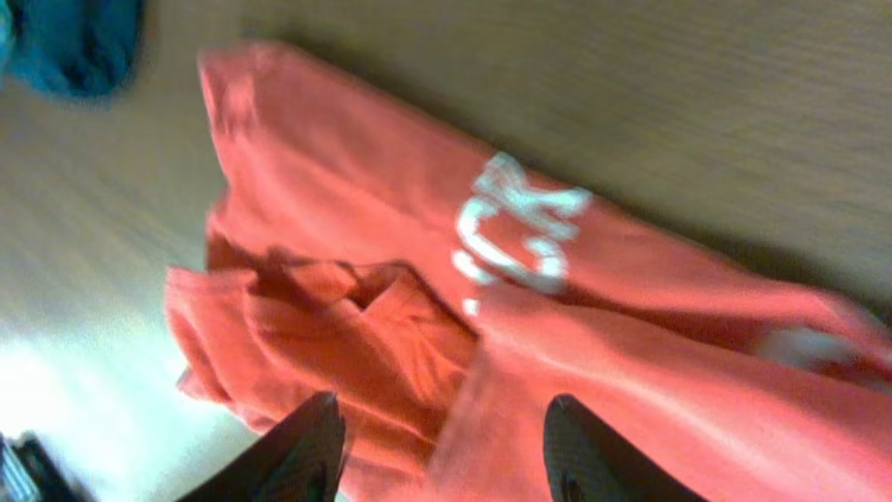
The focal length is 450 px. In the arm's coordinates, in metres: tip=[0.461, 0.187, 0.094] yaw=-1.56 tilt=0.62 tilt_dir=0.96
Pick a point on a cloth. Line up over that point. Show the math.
Cloth: pixel (367, 187)
Where the gripper would land: (535, 343)
Gap right in the image ≈ -0.069 m
Gap up in the image ≈ 0.052 m
Image right, in the arm's axes = (cos(yaw), sin(yaw)) = (cos(-1.56), sin(-1.56)) = (0.011, -1.000)
Image up, in the arm's axes = (-sin(yaw), cos(yaw)) = (1.000, 0.011)
Move = gap right × image right + gap up × image up = -0.069 × (0.011, -1.000) + 0.052 × (1.000, 0.011) = (0.051, 0.070) m
Target = tip + move = (0.461, 0.187) + (0.051, 0.070) = (0.512, 0.257) m
Length of the move = √(0.051² + 0.070²) = 0.087 m
Lined up to begin with (within 0.02 m)? 0.087 ≥ 0.02, so no
